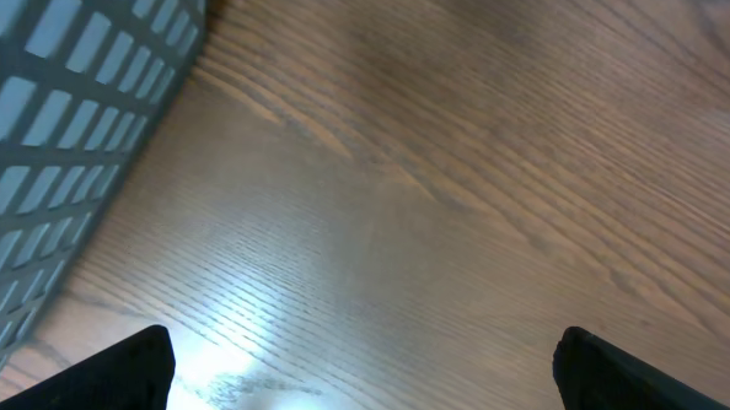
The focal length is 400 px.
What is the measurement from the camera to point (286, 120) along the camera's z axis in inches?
12.45

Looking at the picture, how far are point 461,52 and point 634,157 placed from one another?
17.3 cm

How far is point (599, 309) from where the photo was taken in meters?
0.34

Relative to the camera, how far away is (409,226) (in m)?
0.33

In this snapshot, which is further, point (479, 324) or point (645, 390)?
point (479, 324)

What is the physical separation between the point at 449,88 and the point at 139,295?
11.73 inches

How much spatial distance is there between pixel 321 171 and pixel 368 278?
0.310ft

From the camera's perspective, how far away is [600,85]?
1.092 ft

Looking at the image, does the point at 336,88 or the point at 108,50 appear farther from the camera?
the point at 336,88

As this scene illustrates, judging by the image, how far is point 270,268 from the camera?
0.32 m

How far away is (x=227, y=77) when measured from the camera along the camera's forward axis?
12.28 inches

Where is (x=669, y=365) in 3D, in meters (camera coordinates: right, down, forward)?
(0.267, 0.141, 0.348)

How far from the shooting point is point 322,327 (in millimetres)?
324

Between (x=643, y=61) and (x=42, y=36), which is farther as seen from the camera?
(x=643, y=61)

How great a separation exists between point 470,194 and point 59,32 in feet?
0.91

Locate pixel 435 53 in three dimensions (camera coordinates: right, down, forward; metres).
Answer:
(0.057, -0.122, 0.322)

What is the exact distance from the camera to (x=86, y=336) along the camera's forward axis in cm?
31.2

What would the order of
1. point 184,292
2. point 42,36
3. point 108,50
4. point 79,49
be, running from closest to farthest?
point 42,36
point 79,49
point 108,50
point 184,292

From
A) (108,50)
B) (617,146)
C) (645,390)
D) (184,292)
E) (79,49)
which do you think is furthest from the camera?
(617,146)

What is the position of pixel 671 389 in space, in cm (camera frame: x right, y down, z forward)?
(5.0, 3.0, 6.4)

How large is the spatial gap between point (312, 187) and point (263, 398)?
0.582 feet

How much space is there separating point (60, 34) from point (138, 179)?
0.18 m

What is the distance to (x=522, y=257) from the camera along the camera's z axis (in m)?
0.33
